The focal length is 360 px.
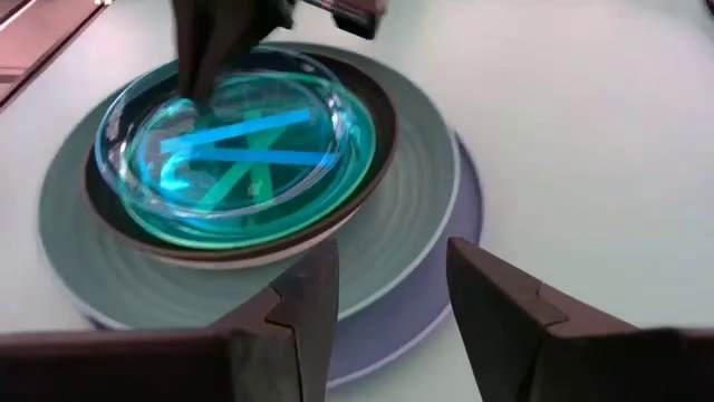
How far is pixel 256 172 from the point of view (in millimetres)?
227

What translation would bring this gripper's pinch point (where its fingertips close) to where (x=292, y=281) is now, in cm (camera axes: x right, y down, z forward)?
(-2.4, -0.2, -3.3)

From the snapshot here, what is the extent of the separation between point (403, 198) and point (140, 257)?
6.63 inches

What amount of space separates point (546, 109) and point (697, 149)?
12.9 centimetres

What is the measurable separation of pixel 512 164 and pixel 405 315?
16.9 centimetres

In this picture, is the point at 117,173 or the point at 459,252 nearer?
the point at 459,252

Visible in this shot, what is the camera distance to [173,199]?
213 millimetres

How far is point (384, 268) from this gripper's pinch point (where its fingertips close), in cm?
9.8

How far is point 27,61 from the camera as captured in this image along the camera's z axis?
1.219 feet

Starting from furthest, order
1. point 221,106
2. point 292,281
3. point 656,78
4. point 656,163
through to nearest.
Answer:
point 656,78
point 656,163
point 221,106
point 292,281

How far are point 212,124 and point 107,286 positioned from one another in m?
0.117

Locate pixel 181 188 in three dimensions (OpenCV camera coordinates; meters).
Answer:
(-0.107, -0.009, 0.220)

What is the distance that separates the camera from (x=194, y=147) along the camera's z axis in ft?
0.773

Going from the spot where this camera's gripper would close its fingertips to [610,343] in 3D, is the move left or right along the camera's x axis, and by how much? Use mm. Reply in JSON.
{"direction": "right", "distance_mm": 24}

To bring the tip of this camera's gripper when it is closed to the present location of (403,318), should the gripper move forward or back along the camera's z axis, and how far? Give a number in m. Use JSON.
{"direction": "forward", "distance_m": 0.087}

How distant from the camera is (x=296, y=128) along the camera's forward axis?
0.807 ft

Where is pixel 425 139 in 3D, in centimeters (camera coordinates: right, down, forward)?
(4.8, -4.4, 25.4)

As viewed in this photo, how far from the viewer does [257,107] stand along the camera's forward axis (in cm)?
25.5

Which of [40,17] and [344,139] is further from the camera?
[40,17]

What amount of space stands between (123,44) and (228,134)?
263 mm

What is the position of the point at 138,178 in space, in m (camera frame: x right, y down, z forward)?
(-0.134, -0.015, 0.222)

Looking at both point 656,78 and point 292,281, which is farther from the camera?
point 656,78

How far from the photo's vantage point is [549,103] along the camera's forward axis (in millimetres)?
348

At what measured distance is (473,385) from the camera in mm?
194

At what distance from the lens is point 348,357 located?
0.183 metres

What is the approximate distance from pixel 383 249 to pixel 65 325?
7.51 inches

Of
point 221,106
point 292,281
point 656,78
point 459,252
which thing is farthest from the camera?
point 656,78
